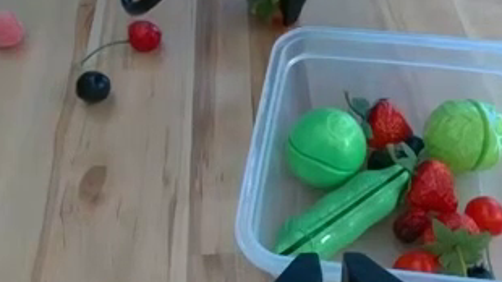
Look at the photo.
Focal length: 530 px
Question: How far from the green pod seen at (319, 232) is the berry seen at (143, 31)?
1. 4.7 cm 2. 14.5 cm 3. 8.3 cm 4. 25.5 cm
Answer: 4

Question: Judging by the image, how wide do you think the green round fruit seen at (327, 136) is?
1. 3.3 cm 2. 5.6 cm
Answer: 2

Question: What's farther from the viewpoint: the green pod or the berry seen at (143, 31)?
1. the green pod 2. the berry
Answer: 2

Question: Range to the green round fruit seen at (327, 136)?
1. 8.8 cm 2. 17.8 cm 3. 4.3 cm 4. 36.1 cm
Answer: 4

